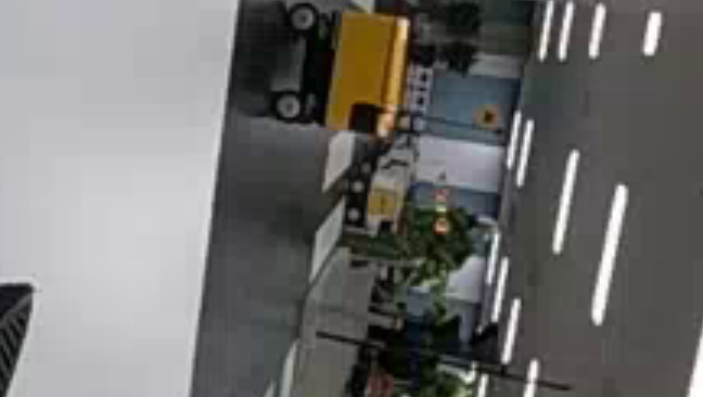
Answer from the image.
please estimate depth for the surface at (515, 37)
Give it in m.

13.41 m

Which is farther out, the surface at (245, 366) or the surface at (486, 343)?

the surface at (486, 343)

Less than 8 m between the lens and the surface at (636, 219)? (Y/N)

Y

which one closer to camera, the surface at (362, 222) or the surface at (639, 317)?

the surface at (639, 317)

How far is the surface at (297, 157) from me, looking through this camera, in m?

5.38 m

Please give distance of the surface at (639, 317) from the surface at (515, 37). Give it in m.

8.92 m

